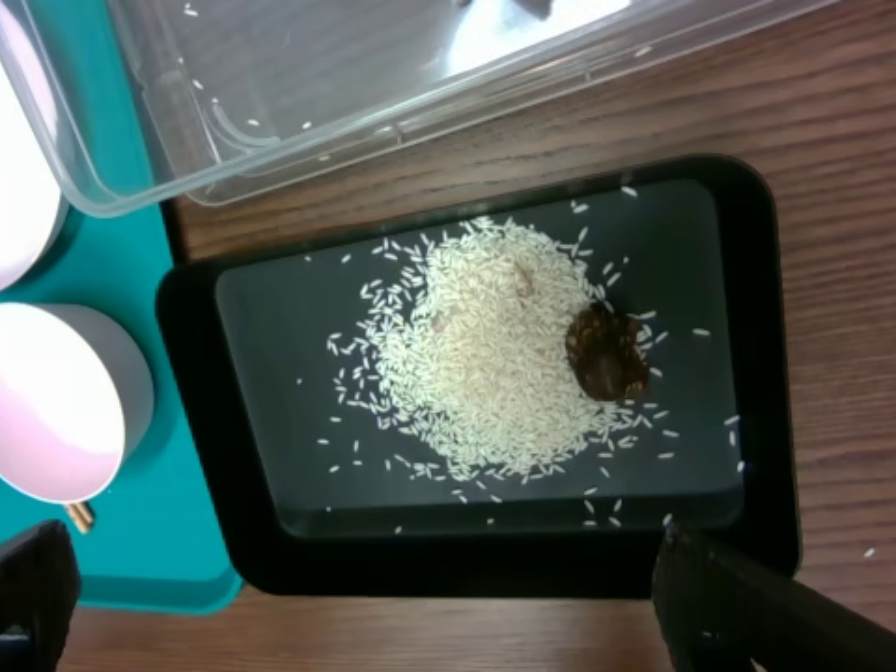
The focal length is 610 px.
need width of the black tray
I'd put it at 0.190 metres.

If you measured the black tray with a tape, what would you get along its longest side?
Maybe 0.273 metres.

